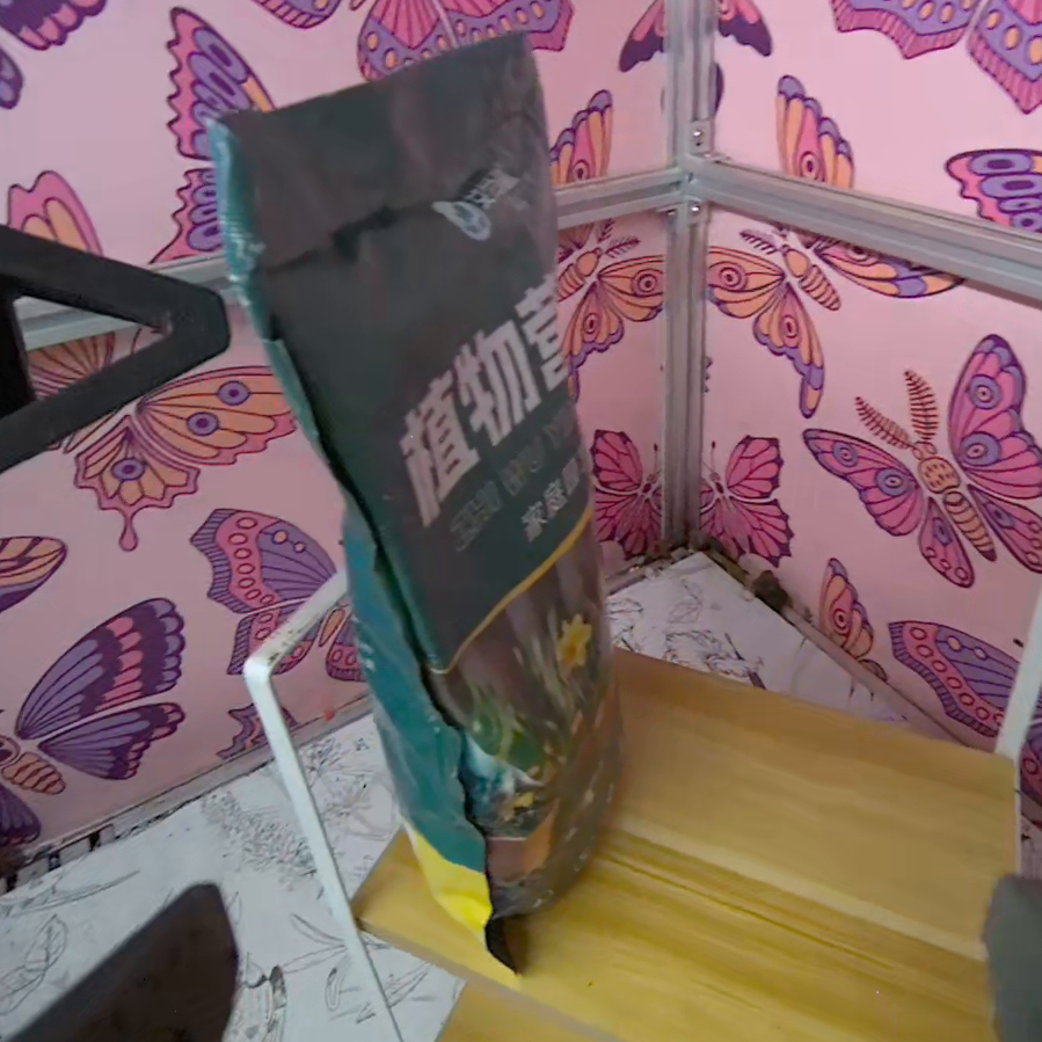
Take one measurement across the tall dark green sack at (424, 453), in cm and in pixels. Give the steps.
True size: about 31.6 cm
Edges: (371, 84), (496, 956)
Apparent size = sqrt((496 - 371)^2 + (956 - 84)^2) = 881 px
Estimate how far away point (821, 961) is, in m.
0.346
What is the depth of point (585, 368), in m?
0.794
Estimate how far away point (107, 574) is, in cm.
62.6
